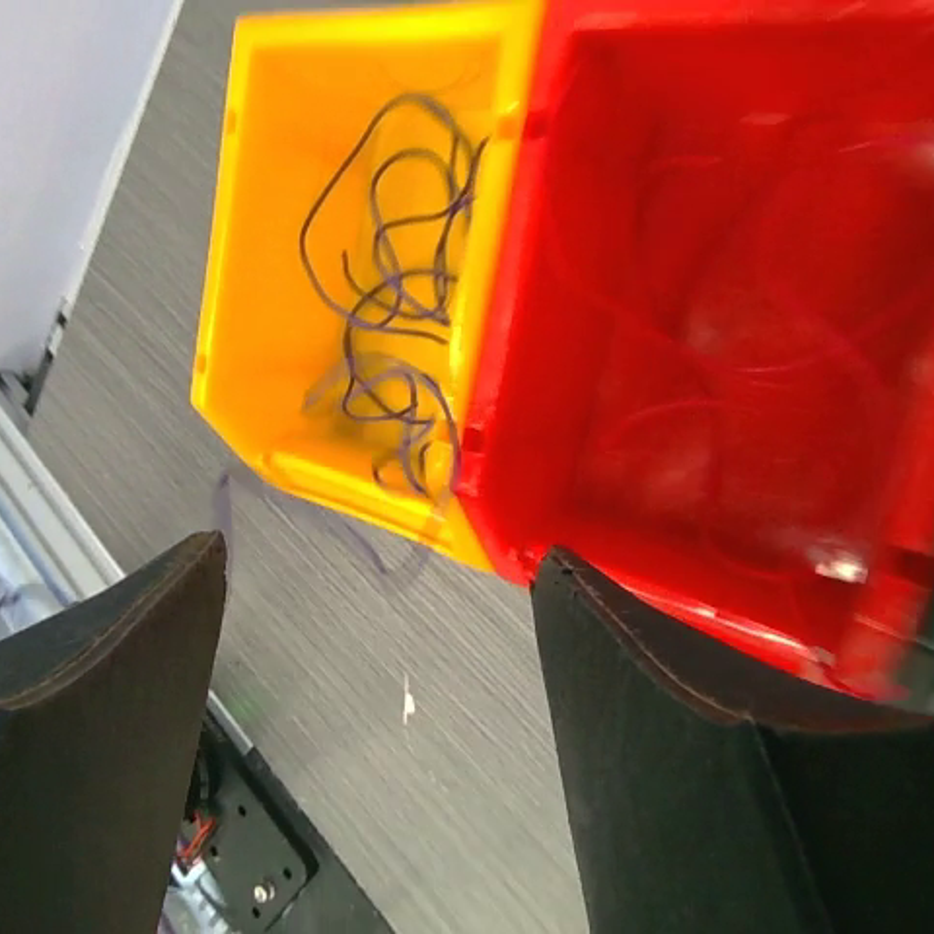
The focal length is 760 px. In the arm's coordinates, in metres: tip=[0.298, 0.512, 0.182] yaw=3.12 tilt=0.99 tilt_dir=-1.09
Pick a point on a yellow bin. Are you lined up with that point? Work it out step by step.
Yellow bin: at (312, 76)
Going straight down, the gripper lands at: (634, 498)
Offset right in the picture ~ -0.098 m
Offset up in the picture ~ 0.152 m
Picture right, in the arm's axes = (cos(yaw), sin(yaw)) = (cos(3.12), sin(3.12)) = (-1.000, 0.022)
Picture up, in the arm's axes = (-sin(yaw), cos(yaw)) = (-0.022, -1.000)
Move = offset right * picture right + offset up * picture up = -0.098 * (-1.000, 0.022) + 0.152 * (-0.022, -1.000) = (0.095, -0.154) m
New position = tip + move = (0.298, 0.512) + (0.095, -0.154) = (0.393, 0.358) m
Length of the move = sqrt(0.095**2 + (-0.154)**2) = 0.181 m
Lined up (within 0.02 m)? 0.181 >= 0.02, so no
